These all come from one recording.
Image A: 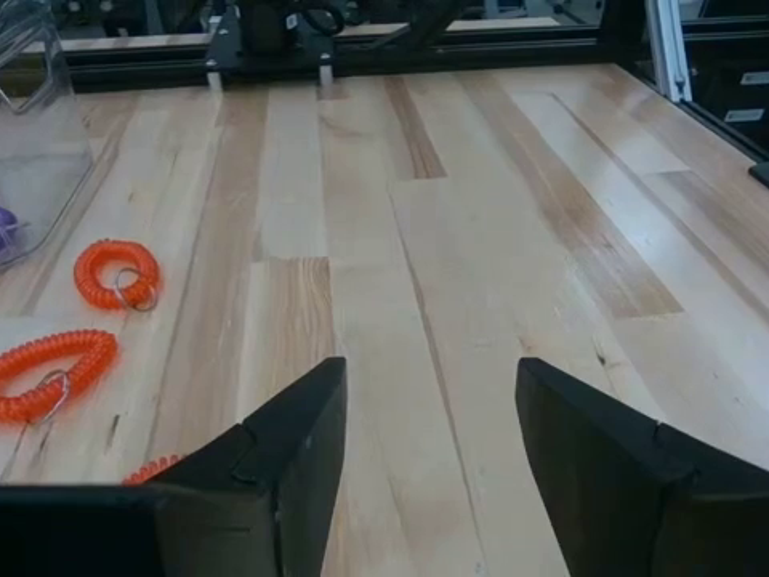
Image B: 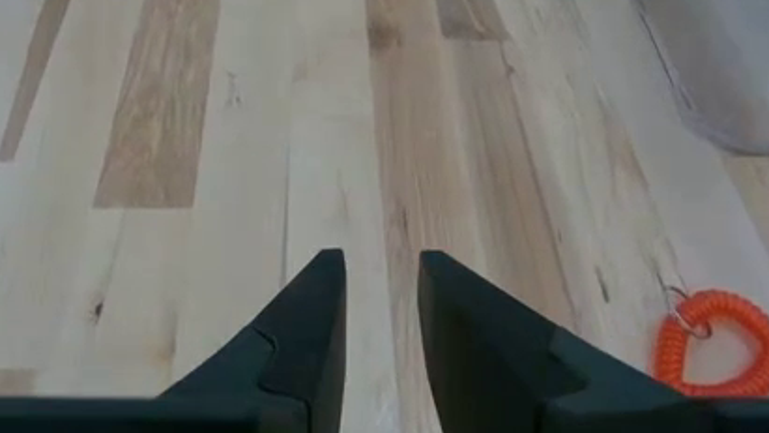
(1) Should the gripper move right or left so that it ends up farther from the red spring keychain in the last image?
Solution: left
